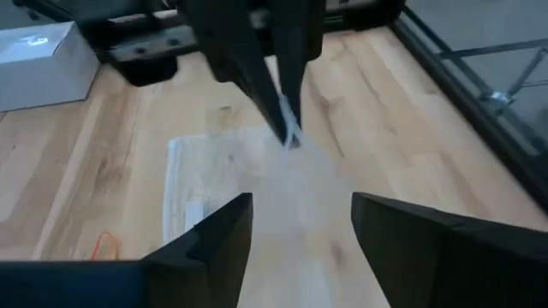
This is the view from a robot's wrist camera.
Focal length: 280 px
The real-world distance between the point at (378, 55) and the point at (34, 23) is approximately 22.9 in.
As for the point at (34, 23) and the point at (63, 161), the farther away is the point at (34, 23).
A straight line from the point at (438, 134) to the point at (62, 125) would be 21.0 in long.
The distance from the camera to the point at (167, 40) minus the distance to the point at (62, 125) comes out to -9.9 in.
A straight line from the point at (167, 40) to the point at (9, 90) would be 16.6 in long.
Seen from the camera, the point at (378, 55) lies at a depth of 18.7 in.
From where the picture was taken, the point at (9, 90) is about 16.2 in away.
